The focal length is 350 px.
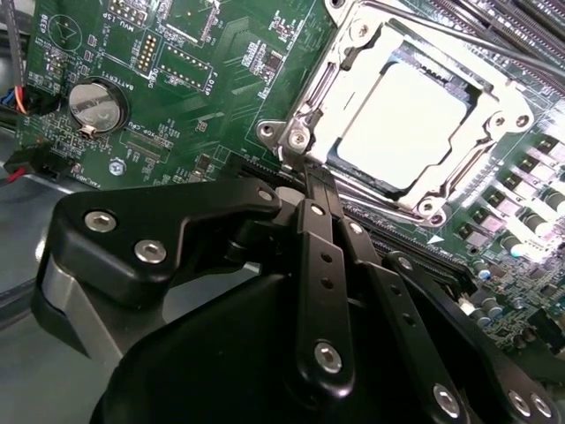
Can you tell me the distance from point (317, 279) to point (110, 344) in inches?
1.83

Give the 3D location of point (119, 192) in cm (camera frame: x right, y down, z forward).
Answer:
(-4.0, -0.4, 8.6)

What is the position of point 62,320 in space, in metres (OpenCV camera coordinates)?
(-0.048, 0.025, 0.077)

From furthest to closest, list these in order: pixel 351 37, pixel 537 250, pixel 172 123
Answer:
pixel 537 250 > pixel 172 123 > pixel 351 37

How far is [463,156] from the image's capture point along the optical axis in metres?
0.151

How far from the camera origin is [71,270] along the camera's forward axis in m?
0.071

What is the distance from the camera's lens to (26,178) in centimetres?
15.0

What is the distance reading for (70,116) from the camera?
140 millimetres

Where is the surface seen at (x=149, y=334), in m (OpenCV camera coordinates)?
(-0.025, 0.024, 0.066)

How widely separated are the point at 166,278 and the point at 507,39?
0.147 meters

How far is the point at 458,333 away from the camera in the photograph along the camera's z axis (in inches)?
3.80

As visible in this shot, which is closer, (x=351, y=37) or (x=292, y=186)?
(x=351, y=37)

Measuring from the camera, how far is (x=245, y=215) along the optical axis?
0.351 ft

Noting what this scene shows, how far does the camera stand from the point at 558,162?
155mm

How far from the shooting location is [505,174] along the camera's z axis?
0.160m

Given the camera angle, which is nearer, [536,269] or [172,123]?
[172,123]

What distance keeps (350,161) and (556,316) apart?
167mm

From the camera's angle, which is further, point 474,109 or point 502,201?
point 502,201

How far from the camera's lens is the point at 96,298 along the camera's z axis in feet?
0.232

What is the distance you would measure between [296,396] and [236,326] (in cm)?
1.8

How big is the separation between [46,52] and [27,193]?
0.190 ft

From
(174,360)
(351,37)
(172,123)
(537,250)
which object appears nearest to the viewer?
(174,360)

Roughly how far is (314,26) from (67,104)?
4.13 inches
